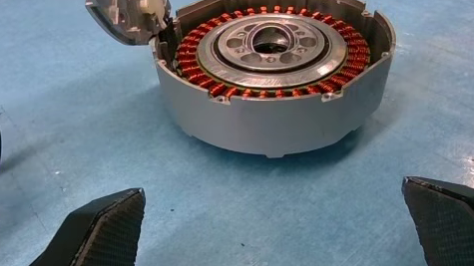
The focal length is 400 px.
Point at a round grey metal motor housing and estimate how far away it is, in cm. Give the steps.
Pixel: (272, 126)
Edges: (158, 71), (388, 71)
Size in the image = 388 - 158 = 230 px
Physical size ≈ 8.3 cm
Depth = focal length × physical size / size in the image = 400 × 8.3 / 230 = 14.4 cm
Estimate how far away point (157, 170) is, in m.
0.15
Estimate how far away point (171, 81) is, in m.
0.14
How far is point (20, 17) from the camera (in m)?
0.26
